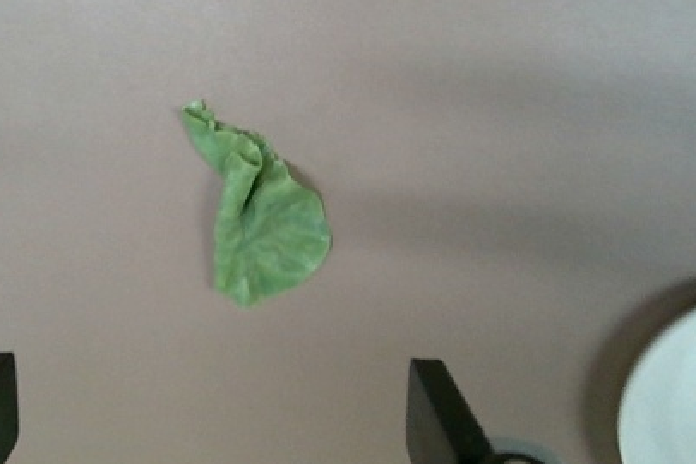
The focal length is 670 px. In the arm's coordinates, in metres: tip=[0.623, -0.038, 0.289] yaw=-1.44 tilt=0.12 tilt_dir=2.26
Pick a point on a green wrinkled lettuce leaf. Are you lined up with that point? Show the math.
Green wrinkled lettuce leaf: at (271, 235)
Spot straight below the gripper: (281, 172)
Error right in the image ≈ -0.008 m
Error up in the image ≈ -0.045 m
Image right, in the arm's axes = (cos(yaw), sin(yaw)) = (cos(-1.44), sin(-1.44)) = (0.130, -0.991)
Image up, in the arm's axes = (-sin(yaw), cos(yaw)) = (0.991, 0.130)
Move = error right * image right + error up * image up = -0.008 * (0.130, -0.991) + (-0.045) * (0.991, 0.130) = (-0.046, 0.002) m
Target = tip + move = (0.623, -0.038) + (-0.046, 0.002) = (0.577, -0.036) m
Distance to move = sqrt((-0.046)^2 + 0.002^2) = 0.046 m
Lined up (within 0.02 m)? 0.046 >= 0.02, so no
